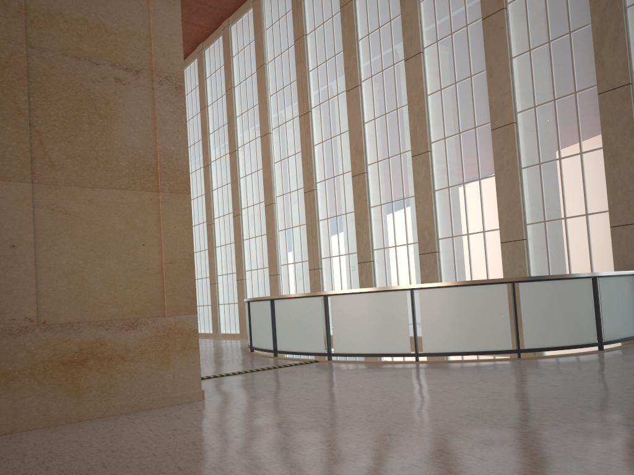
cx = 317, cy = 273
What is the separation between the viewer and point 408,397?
27.0 feet

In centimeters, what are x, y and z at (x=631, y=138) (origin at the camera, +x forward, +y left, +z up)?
(1368, -785, 336)

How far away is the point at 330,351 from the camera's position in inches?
544

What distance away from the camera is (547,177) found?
615 inches

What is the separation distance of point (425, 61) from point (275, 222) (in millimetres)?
10809

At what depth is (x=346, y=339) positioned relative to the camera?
13.4 meters

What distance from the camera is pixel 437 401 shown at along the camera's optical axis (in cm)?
783

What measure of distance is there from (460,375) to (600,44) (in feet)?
33.0

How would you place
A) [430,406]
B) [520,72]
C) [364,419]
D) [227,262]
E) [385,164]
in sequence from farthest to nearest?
[227,262] → [385,164] → [520,72] → [430,406] → [364,419]

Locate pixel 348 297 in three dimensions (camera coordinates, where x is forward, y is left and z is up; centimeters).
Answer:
(1340, -76, -58)

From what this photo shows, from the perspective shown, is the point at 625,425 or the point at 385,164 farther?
the point at 385,164

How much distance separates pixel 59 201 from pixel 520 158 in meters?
13.0

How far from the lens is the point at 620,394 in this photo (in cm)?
747

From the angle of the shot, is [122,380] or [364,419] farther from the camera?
[122,380]

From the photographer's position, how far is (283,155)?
86.2 ft

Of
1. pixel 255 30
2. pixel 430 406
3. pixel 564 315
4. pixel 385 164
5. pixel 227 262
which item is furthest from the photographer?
pixel 227 262

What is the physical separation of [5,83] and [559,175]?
13.5 meters

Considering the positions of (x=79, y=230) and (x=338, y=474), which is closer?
(x=338, y=474)

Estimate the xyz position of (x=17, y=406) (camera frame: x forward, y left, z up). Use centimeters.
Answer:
(761, 416, -184)

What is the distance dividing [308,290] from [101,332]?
55.1 feet

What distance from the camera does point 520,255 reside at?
1619 cm

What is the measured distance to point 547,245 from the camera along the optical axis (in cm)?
1564

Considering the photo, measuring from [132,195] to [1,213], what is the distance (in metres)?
1.91
